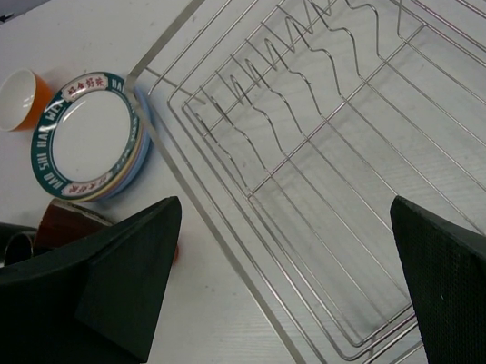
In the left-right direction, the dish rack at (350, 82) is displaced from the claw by 76 millimetres right.
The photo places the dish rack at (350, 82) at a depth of 418 millimetres.
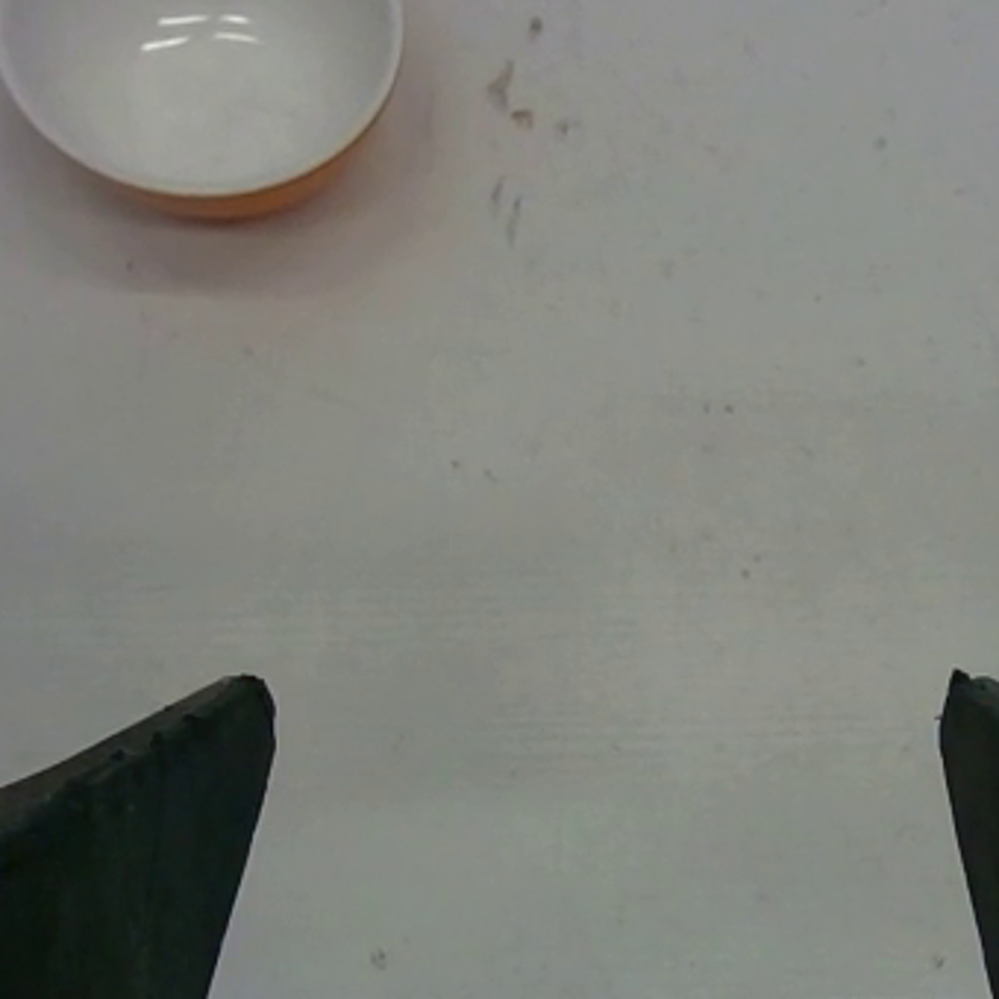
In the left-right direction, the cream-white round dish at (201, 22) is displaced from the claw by 141 millimetres left.
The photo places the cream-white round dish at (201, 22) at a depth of 375 millimetres.
